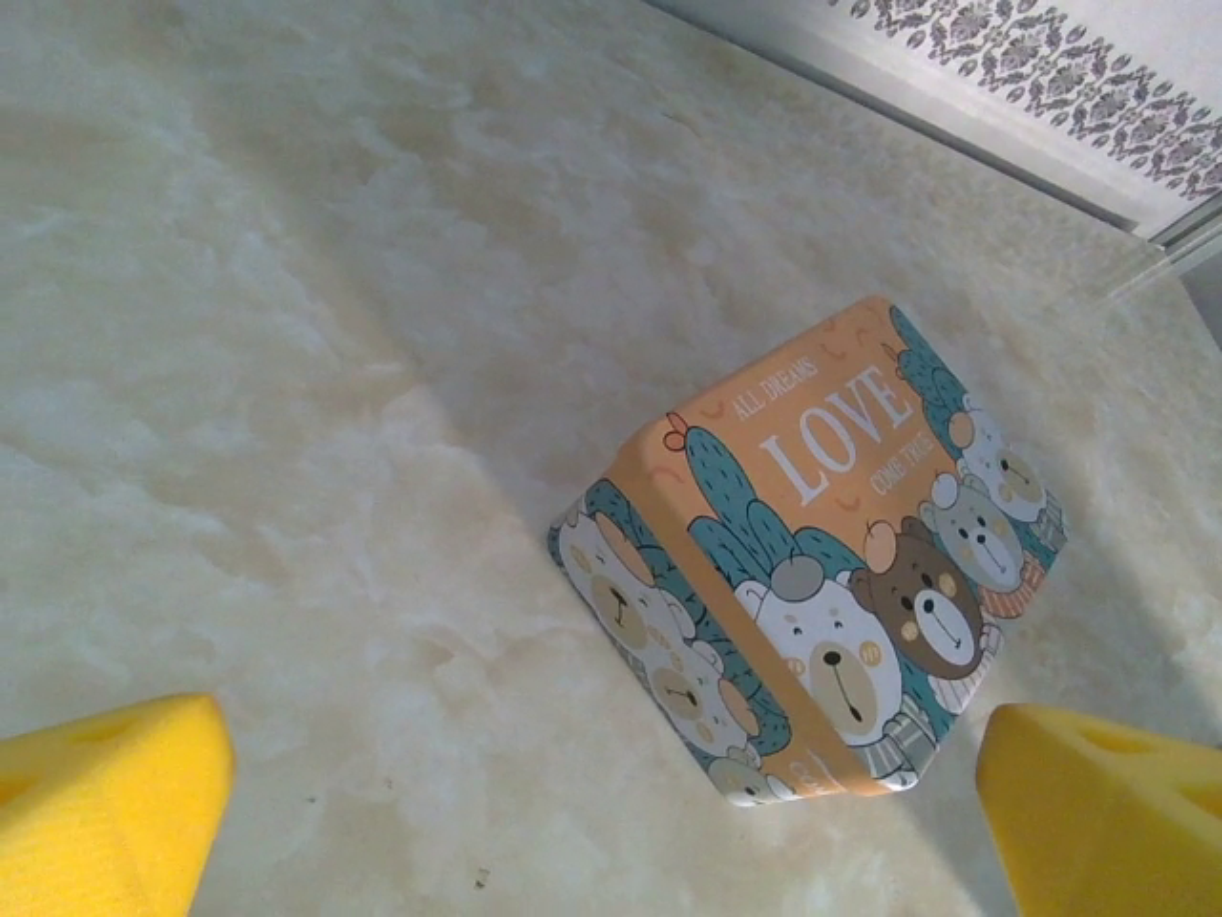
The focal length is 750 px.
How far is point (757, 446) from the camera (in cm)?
24.3
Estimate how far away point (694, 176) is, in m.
0.431
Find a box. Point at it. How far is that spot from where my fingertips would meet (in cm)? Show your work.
Where the fingertips would meet: pixel (604, 739), depth ≈ 9.4 cm
Box: pixel (808, 554), depth ≈ 23.2 cm
Ahead = object depth - fingertip depth = 23.2 - 9.4 = 13.8 cm
Right of the fingertips ≈ 6.4 cm
Down from the fingertips ≈ -0.6 cm
Distance = √(ahead² + right² + down²) = √(13.8² + 6.4² + (-0.6)²) = 15.2 cm
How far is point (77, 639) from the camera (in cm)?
19.8
